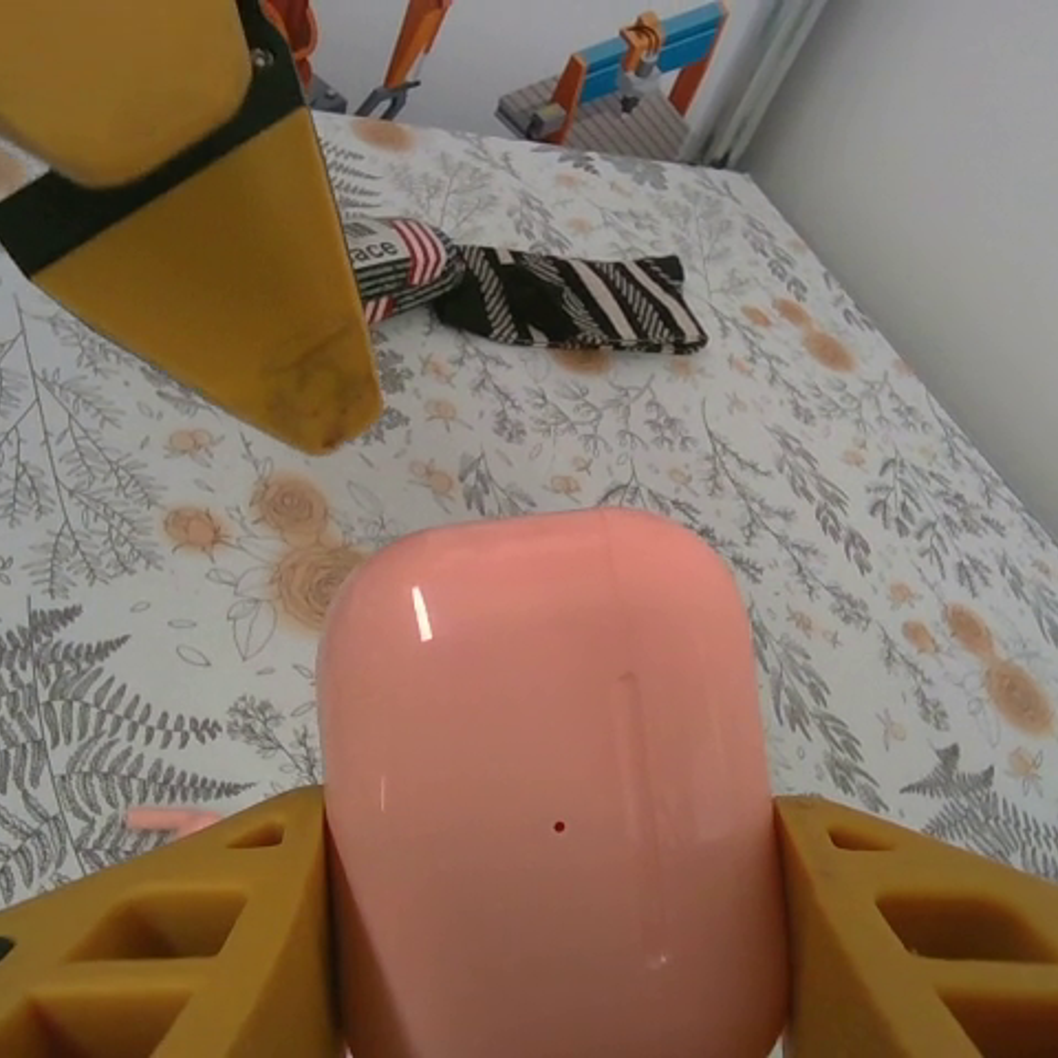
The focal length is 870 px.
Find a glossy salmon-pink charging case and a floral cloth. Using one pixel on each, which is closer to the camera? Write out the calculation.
Glossy salmon-pink charging case: pixel (558, 860), depth: about 7.8 cm
Floral cloth: pixel (98, 571), depth: about 30.4 cm
Comparison: 7.8 < 30.4
Answer: glossy salmon-pink charging case
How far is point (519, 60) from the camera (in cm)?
67.1
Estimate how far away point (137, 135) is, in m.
0.063
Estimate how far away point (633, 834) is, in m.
0.079
